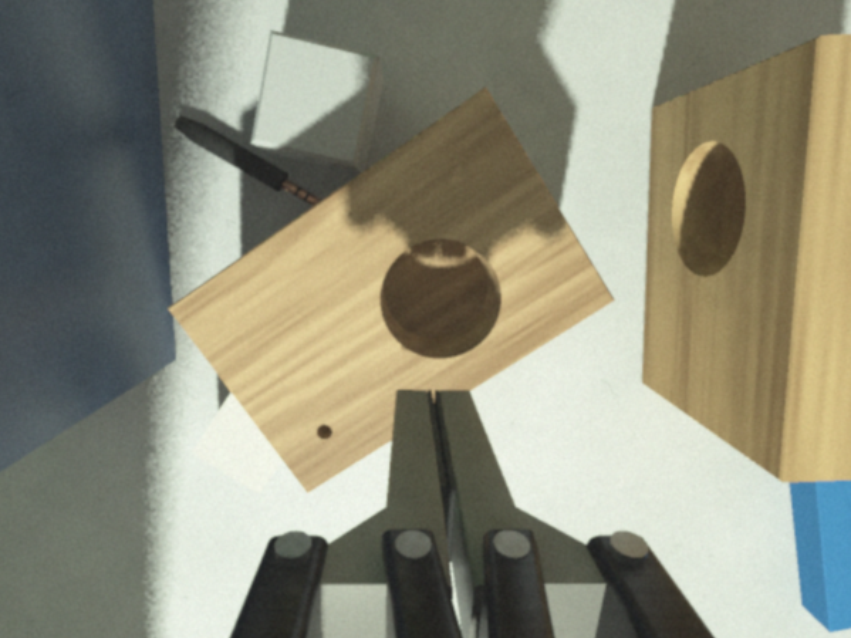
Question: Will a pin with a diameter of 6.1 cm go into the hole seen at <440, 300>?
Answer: No.

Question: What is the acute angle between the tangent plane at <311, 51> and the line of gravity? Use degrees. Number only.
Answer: 89

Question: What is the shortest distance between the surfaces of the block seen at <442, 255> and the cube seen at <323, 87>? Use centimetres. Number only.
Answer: 0.5

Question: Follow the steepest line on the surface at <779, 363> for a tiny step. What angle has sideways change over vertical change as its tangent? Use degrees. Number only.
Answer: 0

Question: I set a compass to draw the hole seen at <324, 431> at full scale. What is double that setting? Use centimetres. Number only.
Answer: 0.4

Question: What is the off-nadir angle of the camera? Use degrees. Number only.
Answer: 11

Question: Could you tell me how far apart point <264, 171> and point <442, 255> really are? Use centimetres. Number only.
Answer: 6.9

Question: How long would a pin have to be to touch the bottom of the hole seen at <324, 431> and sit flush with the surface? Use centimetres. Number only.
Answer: 0.3

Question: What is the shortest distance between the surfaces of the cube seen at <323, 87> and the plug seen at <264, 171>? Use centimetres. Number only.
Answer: 0.3

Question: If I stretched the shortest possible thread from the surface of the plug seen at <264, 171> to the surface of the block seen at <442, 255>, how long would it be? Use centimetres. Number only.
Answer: 0.5

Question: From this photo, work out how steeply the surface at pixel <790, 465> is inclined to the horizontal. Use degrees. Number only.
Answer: 2

